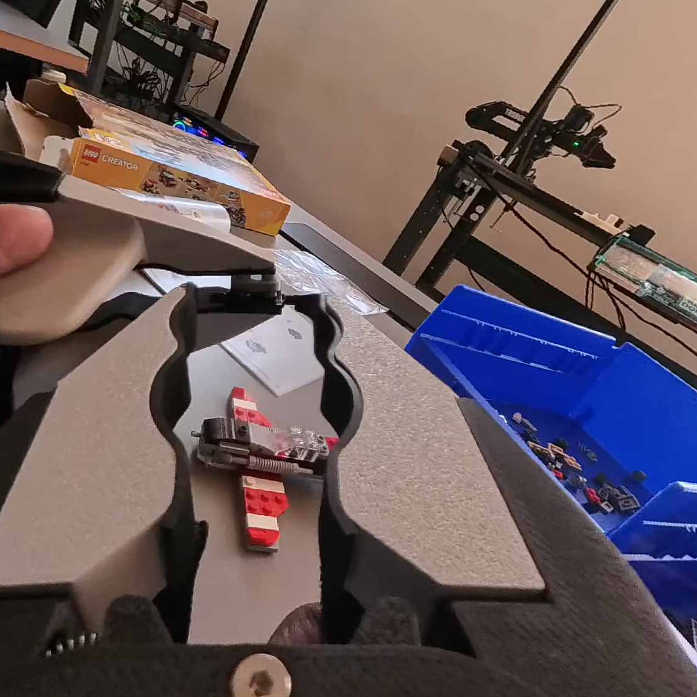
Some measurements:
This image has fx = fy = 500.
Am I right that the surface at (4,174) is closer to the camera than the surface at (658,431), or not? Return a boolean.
True
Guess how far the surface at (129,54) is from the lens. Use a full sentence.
The distance between the camera and the surface at (129,54) comes out to 296.4cm.
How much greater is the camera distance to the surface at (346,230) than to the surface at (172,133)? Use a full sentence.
Compared with the surface at (172,133), the surface at (346,230) is farther from the lens by 244.7cm.
